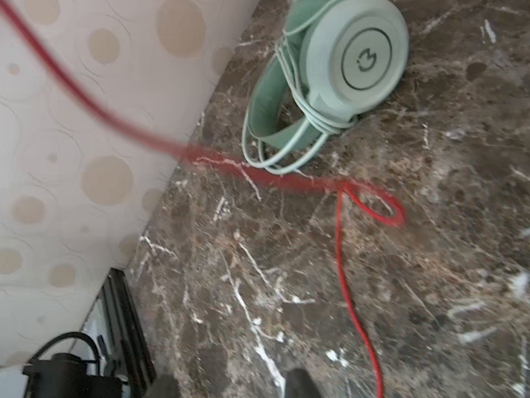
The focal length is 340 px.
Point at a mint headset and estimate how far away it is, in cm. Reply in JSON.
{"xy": [338, 61], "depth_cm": 30.9}
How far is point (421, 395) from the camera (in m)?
0.235
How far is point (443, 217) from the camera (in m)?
0.266
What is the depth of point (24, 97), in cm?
61.0
